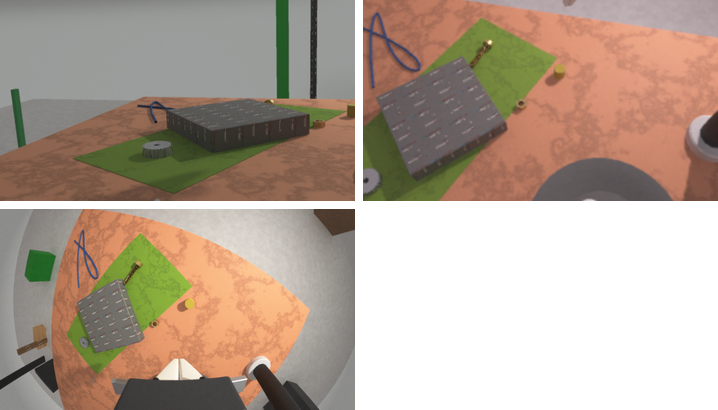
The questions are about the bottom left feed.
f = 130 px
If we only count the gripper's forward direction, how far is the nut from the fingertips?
Approximately 23.6 centimetres.
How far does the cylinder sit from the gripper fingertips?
Close to 21.4 centimetres.
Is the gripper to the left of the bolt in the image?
No.
